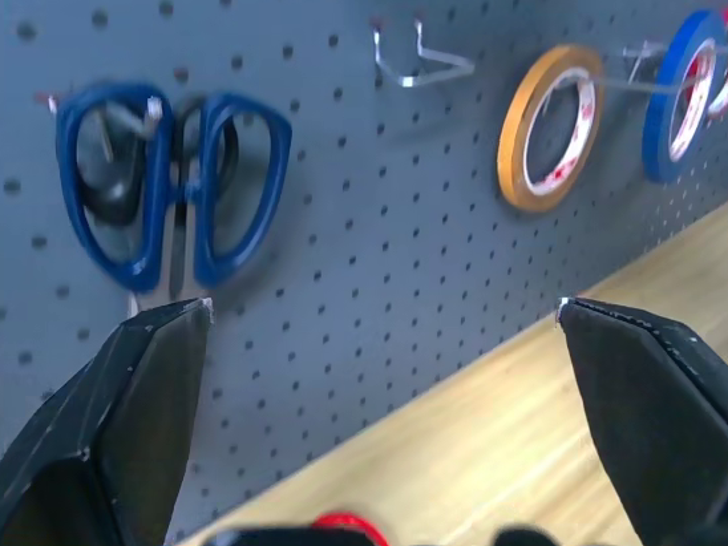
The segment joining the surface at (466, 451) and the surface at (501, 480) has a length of 30 millimeters.
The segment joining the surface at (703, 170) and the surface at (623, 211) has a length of 147 millimeters.
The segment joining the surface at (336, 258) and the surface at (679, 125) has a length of 254 millimeters.
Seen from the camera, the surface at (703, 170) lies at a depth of 548 millimeters.
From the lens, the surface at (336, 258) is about 296 millimeters away.
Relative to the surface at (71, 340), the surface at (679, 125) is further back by 132 millimeters.
